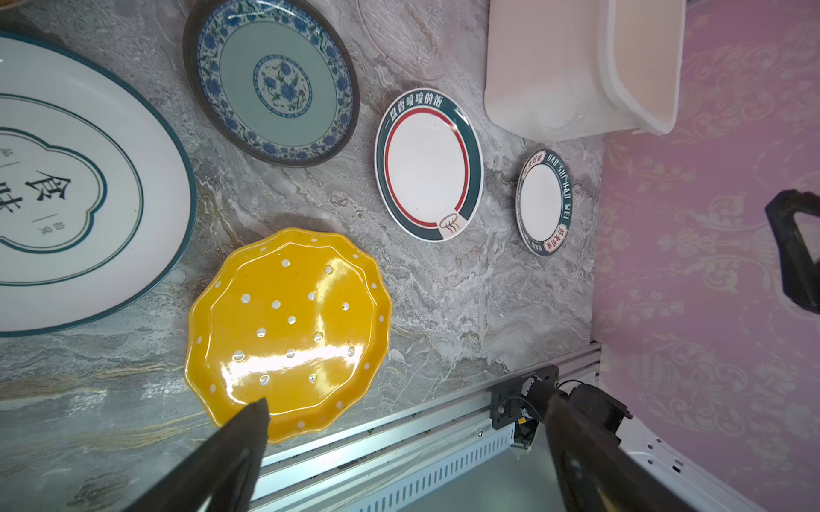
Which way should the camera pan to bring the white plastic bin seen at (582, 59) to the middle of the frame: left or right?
right
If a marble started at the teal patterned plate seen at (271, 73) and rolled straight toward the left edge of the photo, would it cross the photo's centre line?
no
